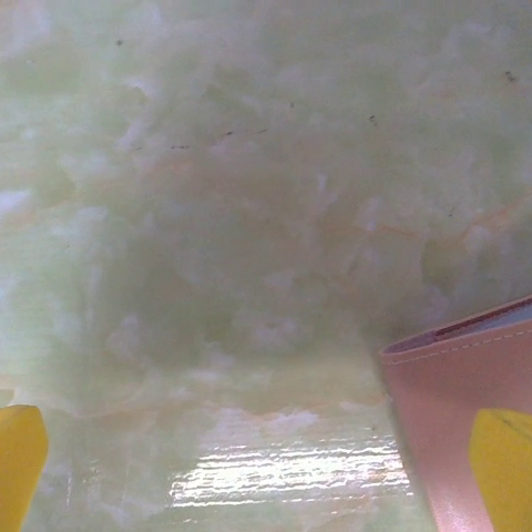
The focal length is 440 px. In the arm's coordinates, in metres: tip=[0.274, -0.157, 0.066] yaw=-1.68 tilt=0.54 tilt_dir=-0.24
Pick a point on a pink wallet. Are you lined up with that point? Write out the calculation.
Pink wallet: at (473, 367)
Spot straight below the gripper: (244, 357)
Gap right in the picture: about 0.067 m
Gap up in the picture: about 0.000 m
Picture right, in the arm's axes = (cos(yaw), sin(yaw)) = (cos(-1.68), sin(-1.68)) = (-0.109, -0.994)
Picture up, in the arm's axes = (-sin(yaw), cos(yaw)) = (0.994, -0.109)
Move = gap right * picture right + gap up * picture up = 0.067 * (-0.109, -0.994) + 0.000 * (0.994, -0.109) = (-0.007, -0.067) m
New position = tip + move = (0.274, -0.157) + (-0.007, -0.067) = (0.267, -0.224) m
Length of the move = sqrt((-0.007)^2 + (-0.067)^2) = 0.067 m
Lined up (within 0.02 m)? 0.067 >= 0.02, so no
